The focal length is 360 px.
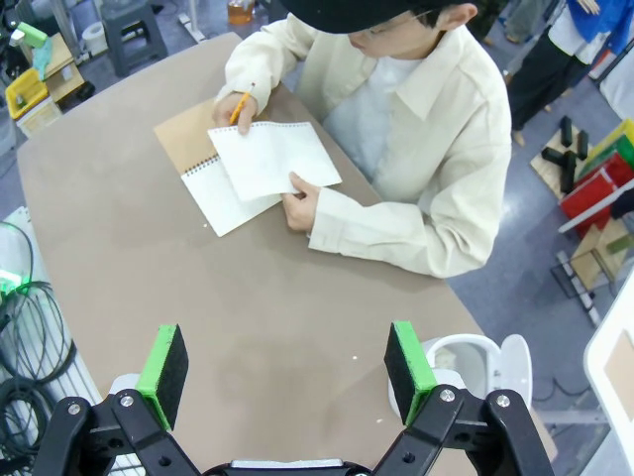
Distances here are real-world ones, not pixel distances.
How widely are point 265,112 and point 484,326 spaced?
1.360 metres

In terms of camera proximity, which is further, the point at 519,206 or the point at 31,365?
the point at 519,206

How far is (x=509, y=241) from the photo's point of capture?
65.90 inches

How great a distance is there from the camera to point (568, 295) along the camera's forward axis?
1624 millimetres

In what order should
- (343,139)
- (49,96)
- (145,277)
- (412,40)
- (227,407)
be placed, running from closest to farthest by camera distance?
(412,40)
(227,407)
(145,277)
(343,139)
(49,96)

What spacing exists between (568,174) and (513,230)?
62.9 centimetres

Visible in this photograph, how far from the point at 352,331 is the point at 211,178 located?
0.356 meters

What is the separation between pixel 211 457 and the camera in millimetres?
464

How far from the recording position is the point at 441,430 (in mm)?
86

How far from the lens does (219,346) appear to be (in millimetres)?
524

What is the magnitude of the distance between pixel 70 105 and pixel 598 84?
4312 millimetres

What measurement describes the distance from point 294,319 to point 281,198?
191mm

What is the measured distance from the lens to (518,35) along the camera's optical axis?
2.293 meters

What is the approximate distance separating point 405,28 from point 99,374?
0.648 meters

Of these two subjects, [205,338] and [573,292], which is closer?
[205,338]

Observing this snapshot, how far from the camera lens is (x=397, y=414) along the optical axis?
0.514 meters

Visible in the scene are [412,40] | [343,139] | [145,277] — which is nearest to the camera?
[412,40]

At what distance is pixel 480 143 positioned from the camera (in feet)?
1.569

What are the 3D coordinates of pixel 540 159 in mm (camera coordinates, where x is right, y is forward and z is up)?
(1391, 1891, 541)

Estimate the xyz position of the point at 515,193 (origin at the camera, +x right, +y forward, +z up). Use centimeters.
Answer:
(111.0, 178.3, 29.2)

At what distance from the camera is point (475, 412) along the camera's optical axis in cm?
9.7

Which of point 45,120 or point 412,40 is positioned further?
point 45,120

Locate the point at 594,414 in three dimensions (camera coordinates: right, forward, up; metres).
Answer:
(0.810, 0.735, -0.488)
